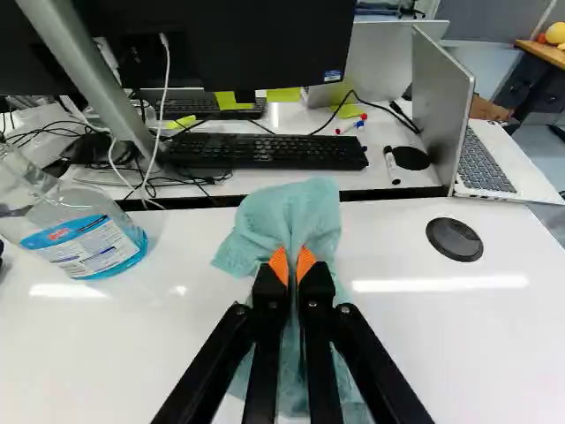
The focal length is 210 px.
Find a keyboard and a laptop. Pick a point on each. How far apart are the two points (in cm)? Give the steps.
Keyboard: at (222, 150), depth ≈ 46.2 cm
Laptop: at (479, 162), depth ≈ 45.8 cm
Offset across the image ≈ 56.4 cm
Depth offset = 46.2 - 45.8 = 0.4 cm
Distance = sqrt(offset across the image^2 + depth offset^2) = sqrt(56.4^2 + 0.4^2) = 56.4 cm
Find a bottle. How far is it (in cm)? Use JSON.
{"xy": [67, 221], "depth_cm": 23.8}
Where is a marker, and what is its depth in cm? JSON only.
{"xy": [389, 158], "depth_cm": 46.9}
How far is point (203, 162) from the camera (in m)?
0.444
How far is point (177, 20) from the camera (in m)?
0.315
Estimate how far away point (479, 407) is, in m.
0.223
